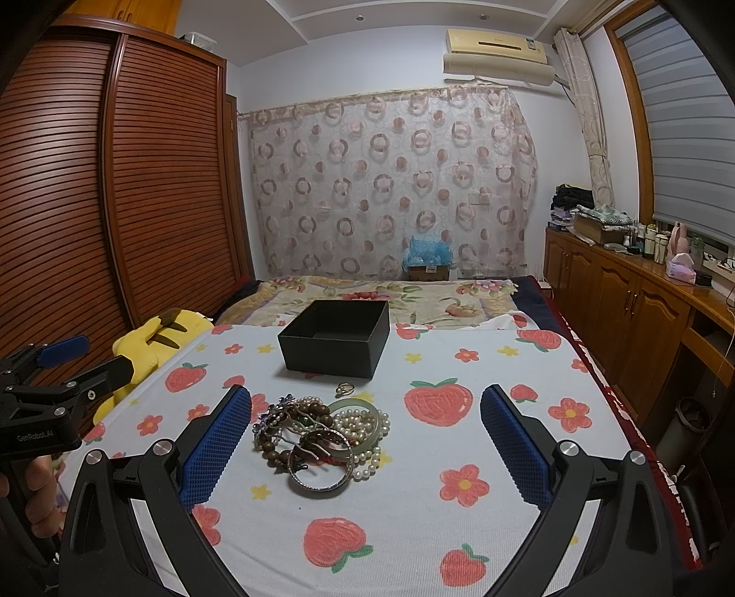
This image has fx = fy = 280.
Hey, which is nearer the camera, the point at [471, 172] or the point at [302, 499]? Looking at the point at [471, 172] and the point at [302, 499], what sits nearer the lens is the point at [302, 499].
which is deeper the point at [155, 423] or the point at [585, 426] Comparing the point at [585, 426] and the point at [155, 423], the more distant object is the point at [155, 423].
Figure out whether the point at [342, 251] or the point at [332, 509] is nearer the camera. Checking the point at [332, 509] against the point at [342, 251], the one with less depth is the point at [332, 509].
